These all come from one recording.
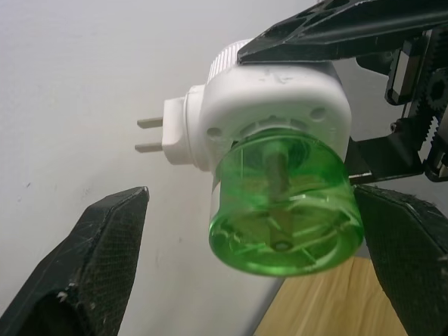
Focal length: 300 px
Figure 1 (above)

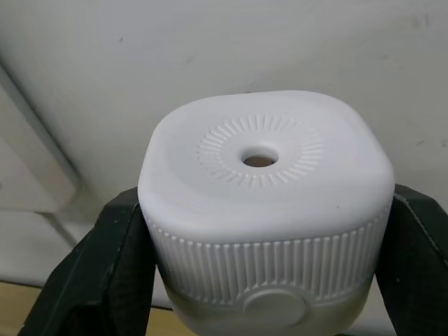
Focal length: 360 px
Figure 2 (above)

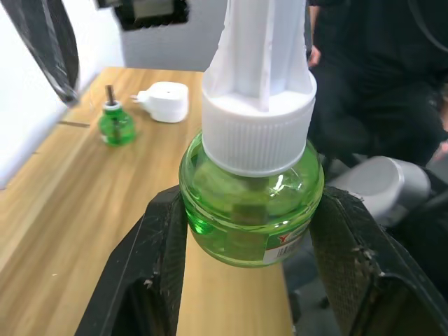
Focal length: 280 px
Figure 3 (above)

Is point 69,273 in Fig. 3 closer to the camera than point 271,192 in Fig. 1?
Nope
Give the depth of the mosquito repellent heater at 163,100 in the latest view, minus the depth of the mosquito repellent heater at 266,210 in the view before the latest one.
34.0 cm
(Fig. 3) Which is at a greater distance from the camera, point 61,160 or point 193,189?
Point 61,160
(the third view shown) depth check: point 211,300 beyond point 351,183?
Nope
